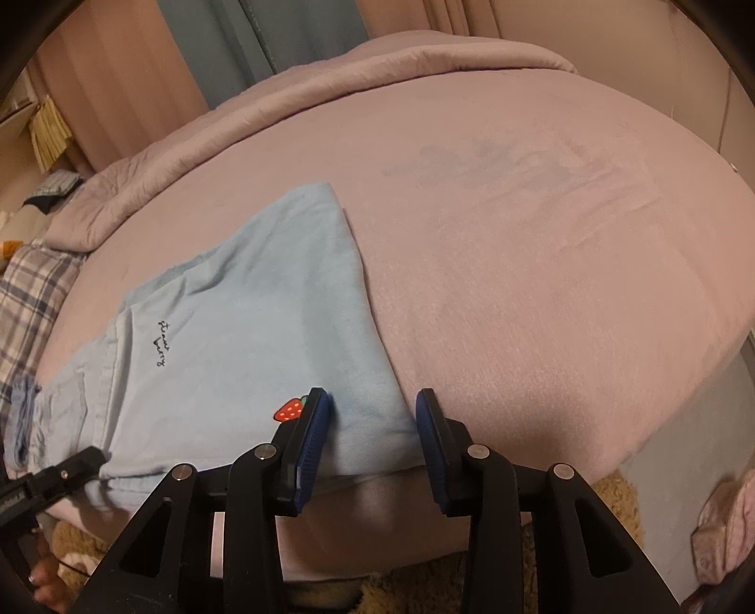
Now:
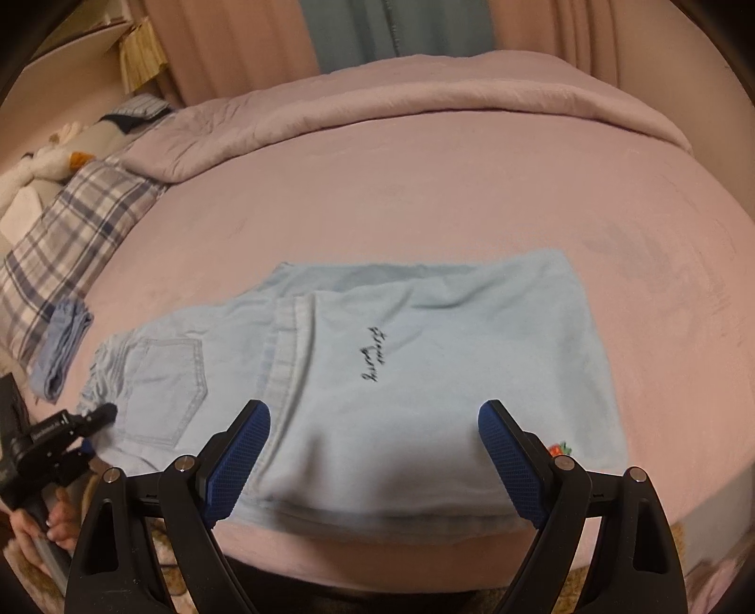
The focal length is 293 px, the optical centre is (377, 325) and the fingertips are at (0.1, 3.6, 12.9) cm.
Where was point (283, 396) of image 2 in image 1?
[108, 393]
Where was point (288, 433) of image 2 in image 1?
[117, 424]
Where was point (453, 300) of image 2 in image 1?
[212, 277]
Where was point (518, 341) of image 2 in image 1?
[264, 295]
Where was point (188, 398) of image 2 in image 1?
[77, 418]
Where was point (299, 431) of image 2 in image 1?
[124, 421]
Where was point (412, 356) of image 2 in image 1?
[185, 336]
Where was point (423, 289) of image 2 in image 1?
[192, 276]
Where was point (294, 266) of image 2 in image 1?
[130, 292]
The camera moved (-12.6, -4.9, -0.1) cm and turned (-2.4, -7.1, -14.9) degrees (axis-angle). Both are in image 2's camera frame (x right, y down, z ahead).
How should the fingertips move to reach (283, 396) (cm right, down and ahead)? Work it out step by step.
Match in image 1: (108, 393)
Lens distortion: too large to triangulate
Depth by eye ≈ 16.8 cm
Right of the camera ≈ -5.7 cm
Down from the camera ≈ 4.3 cm
Offset = (right, down, depth) − fingertips = (-5.7, 4.3, 16.8) − (0.1, 3.6, 12.9) = (-5.8, 0.7, 3.9) cm
If I closed now, would that point be between the fingertips? no
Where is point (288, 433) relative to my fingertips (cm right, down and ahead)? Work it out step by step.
Match in image 1: (117, 424)
Lens distortion: too large to triangulate
Depth by eye ≈ 16.7 cm
Right of the camera ≈ -5.6 cm
Down from the camera ≈ 6.7 cm
Offset = (right, down, depth) − fingertips = (-5.6, 6.7, 16.7) − (0.1, 3.6, 12.9) = (-5.7, 3.1, 3.8) cm
If I closed now, would that point be between the fingertips? no
